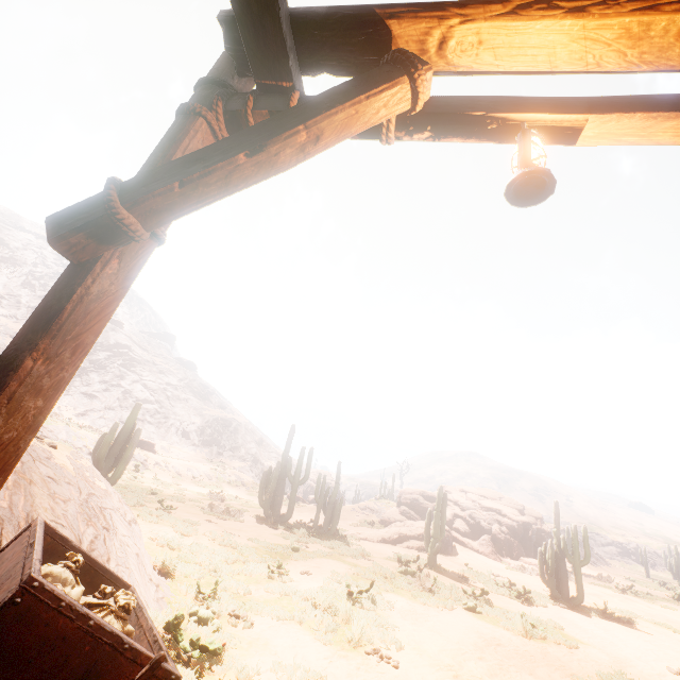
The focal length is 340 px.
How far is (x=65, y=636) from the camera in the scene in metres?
1.65

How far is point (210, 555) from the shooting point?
32.3 ft

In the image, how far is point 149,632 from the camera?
2.31 m

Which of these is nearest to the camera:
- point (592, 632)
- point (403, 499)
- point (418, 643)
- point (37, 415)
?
point (37, 415)

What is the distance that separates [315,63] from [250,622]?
799 centimetres

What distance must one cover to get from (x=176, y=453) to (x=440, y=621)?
39.1 meters

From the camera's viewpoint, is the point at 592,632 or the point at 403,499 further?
the point at 403,499

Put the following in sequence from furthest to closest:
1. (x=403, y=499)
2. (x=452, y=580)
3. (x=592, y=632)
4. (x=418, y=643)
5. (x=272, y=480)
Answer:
(x=403, y=499) > (x=272, y=480) > (x=452, y=580) > (x=592, y=632) > (x=418, y=643)

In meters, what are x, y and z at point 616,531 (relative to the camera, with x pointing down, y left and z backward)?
(34.04, -49.12, -60.34)

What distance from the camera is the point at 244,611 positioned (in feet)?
21.1

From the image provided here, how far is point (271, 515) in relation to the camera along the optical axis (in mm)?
19391

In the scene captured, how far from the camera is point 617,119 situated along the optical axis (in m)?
1.87

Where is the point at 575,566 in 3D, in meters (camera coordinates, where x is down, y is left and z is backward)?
(9.38, -9.73, -14.05)

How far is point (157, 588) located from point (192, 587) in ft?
4.81

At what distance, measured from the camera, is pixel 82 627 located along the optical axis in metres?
1.69

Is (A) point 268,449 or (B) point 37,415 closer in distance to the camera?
(B) point 37,415

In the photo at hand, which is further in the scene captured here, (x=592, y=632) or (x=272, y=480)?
(x=272, y=480)

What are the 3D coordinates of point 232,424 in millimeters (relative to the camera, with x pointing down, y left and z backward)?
(12973, 16563, -52219)

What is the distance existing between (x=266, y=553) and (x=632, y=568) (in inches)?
2593

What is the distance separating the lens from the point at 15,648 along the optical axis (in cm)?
155

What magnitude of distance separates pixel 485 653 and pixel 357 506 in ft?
82.9

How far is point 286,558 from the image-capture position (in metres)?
11.2

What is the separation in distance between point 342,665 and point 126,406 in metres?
46.2
